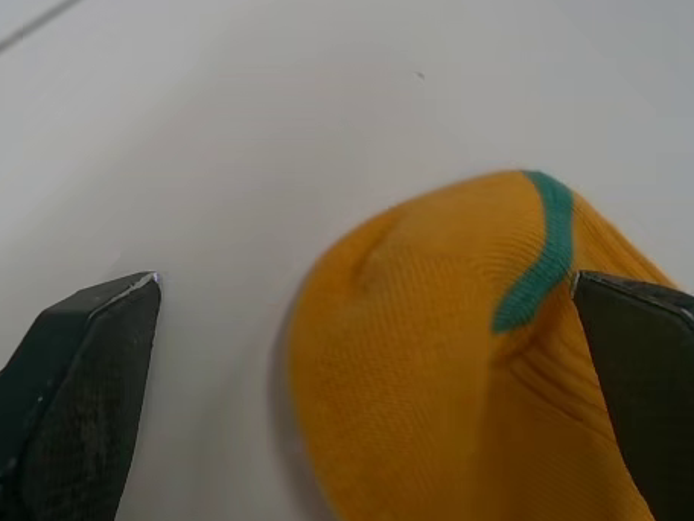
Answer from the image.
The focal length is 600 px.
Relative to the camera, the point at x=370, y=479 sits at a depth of 8.8 cm.
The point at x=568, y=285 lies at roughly 10.8 cm from the camera.
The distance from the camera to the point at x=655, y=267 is 13.1 cm.
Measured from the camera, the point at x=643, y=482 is 8.1 cm away.
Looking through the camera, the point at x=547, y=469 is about 9.5 cm away.
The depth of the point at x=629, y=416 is 8.4 cm.
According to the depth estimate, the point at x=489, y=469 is 9.3 cm from the camera.
